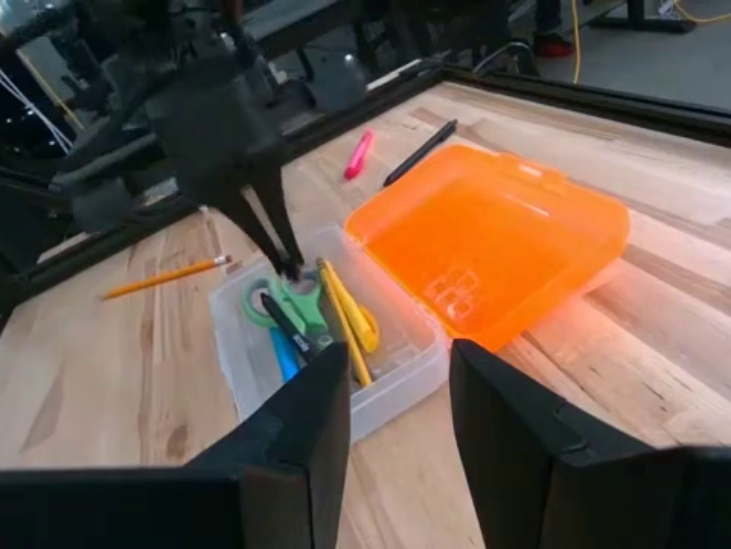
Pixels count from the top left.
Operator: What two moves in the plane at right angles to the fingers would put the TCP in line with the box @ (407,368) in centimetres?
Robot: right: 2.1 and down: 9.1
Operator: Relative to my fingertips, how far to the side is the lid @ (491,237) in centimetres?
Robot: right: 10.0
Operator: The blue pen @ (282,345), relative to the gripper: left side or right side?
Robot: left
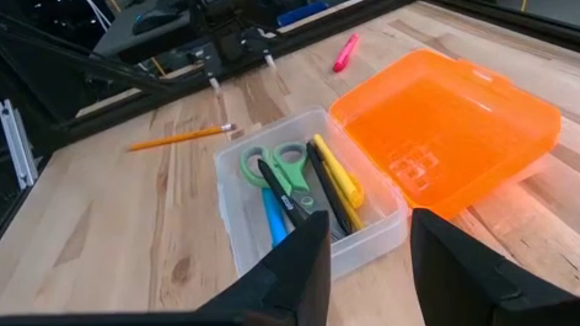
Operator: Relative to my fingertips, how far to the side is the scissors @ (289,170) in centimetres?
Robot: left: 5.2
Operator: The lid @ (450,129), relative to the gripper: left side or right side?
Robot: right
